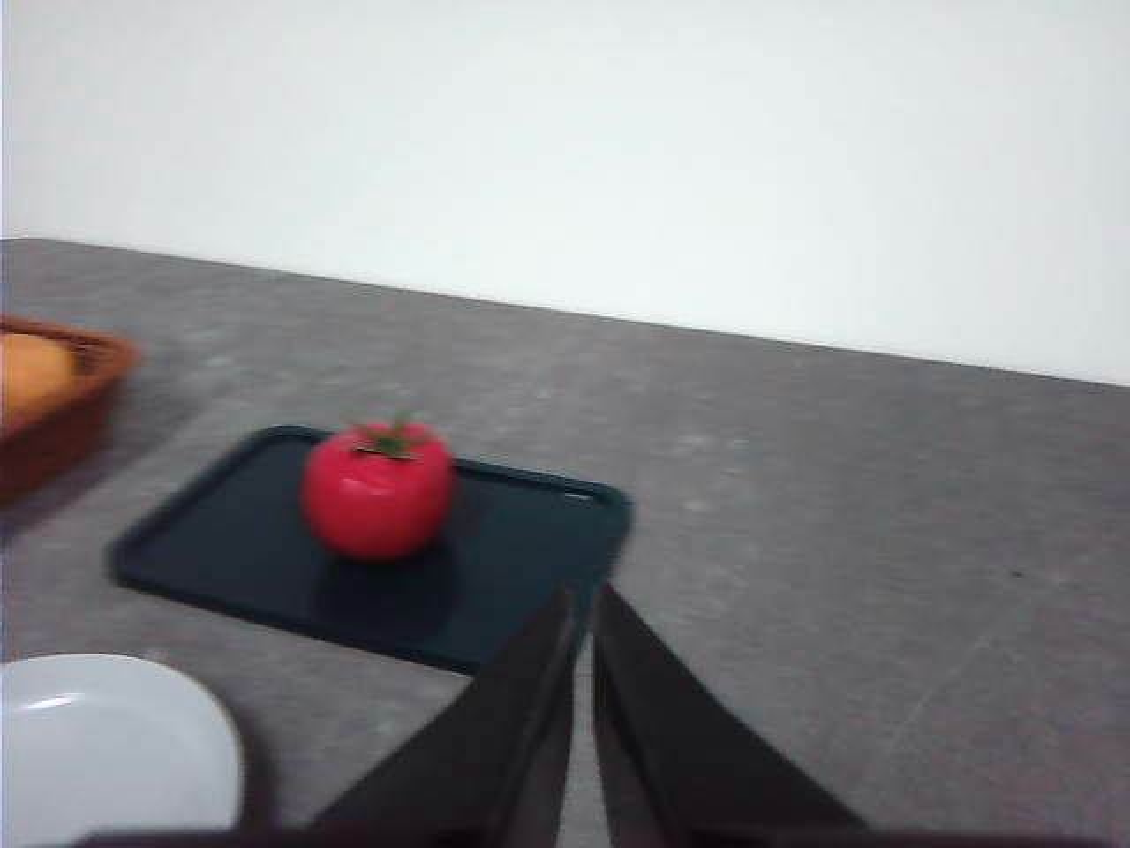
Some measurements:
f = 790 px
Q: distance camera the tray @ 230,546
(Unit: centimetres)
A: Maybe 45.0 cm.
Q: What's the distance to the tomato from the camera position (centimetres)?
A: Roughly 40.6 cm.
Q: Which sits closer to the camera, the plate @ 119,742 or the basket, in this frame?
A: The nearer one is the plate.
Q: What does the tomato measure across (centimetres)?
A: About 8.0 cm.
